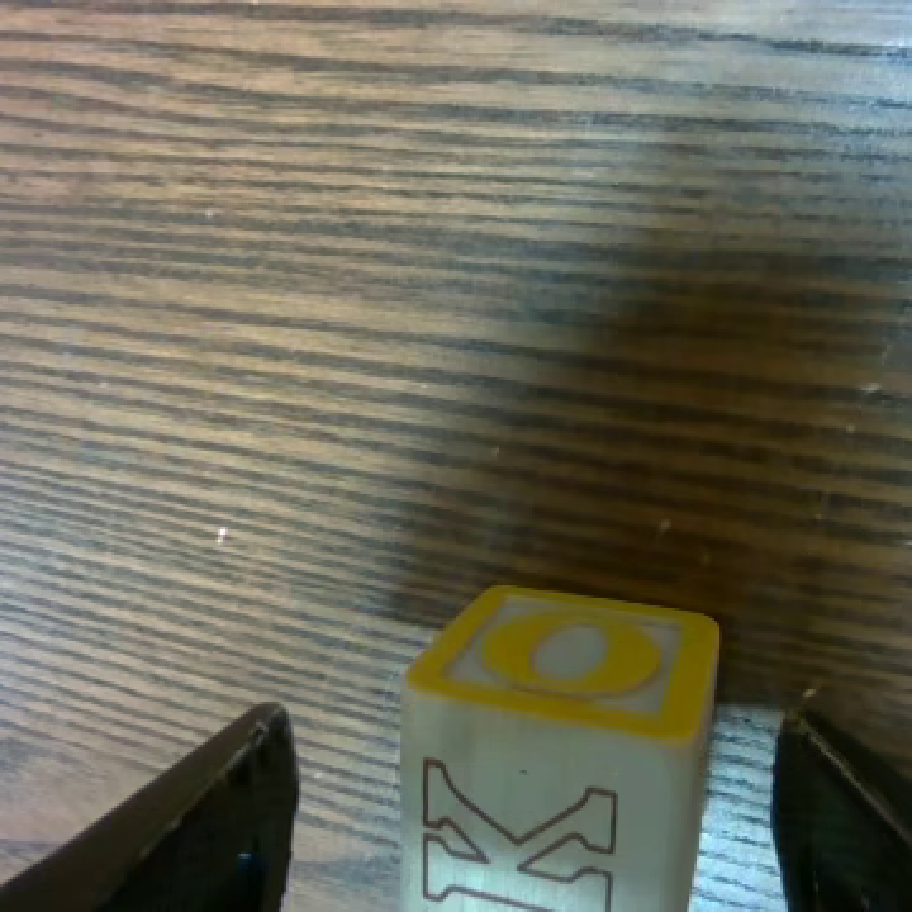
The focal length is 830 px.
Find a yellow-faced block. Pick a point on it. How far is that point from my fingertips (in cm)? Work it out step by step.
Where the fingertips would meet: pixel (527, 754), depth ~ 9.5 cm
Yellow-faced block: pixel (556, 692), depth ~ 8.2 cm
Forward = object depth - fingertip depth = 8.2 - 9.5 = -1.3 cm
Right of the fingertips ~ 0.3 cm
Down from the fingertips ~ -1.1 cm
Distance = sqrt(forward**2 + right**2 + down**2) = sqrt((-1.3)**2 + 0.3**2 + (-1.1)**2) = 1.7 cm
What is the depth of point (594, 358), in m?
0.099
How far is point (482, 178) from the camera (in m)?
0.099
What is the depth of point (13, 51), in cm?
11.5
